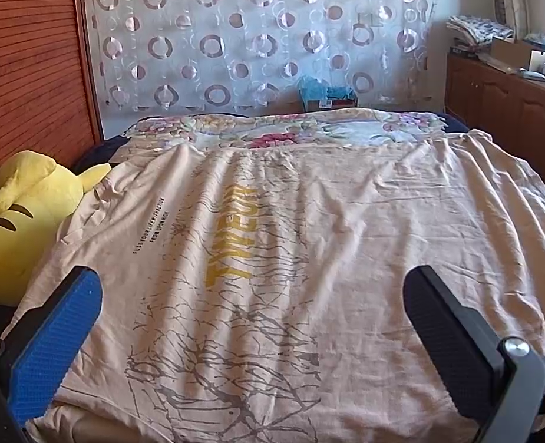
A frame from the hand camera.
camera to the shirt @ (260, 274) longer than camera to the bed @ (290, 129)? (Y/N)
N

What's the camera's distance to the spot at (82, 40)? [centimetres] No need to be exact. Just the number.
108

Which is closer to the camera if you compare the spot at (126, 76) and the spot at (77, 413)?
spot at (77, 413)

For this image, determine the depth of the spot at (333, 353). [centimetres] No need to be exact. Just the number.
25

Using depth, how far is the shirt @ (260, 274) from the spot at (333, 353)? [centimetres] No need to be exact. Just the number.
10

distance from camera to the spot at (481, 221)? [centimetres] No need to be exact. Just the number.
38

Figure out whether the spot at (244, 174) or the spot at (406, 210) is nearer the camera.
spot at (406, 210)

